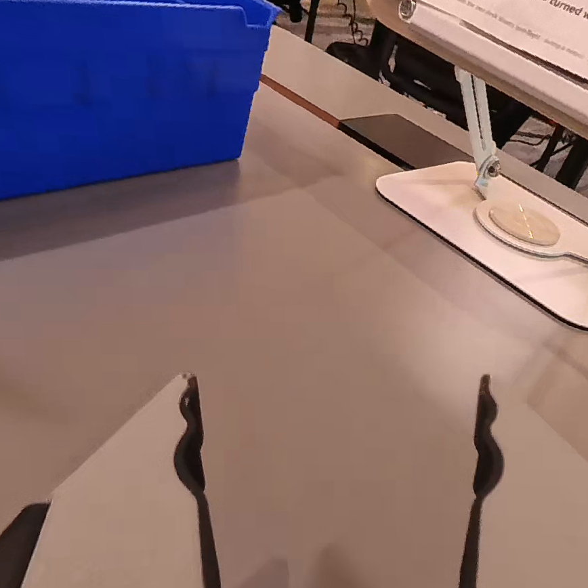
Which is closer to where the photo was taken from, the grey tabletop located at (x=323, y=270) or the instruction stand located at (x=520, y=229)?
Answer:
the grey tabletop
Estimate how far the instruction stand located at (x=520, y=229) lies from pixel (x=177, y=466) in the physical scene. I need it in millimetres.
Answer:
424 millimetres
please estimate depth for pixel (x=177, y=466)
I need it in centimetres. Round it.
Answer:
10 centimetres
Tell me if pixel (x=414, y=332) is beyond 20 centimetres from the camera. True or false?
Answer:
true
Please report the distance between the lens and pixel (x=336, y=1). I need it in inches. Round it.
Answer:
174 inches
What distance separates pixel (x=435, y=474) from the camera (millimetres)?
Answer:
240 millimetres
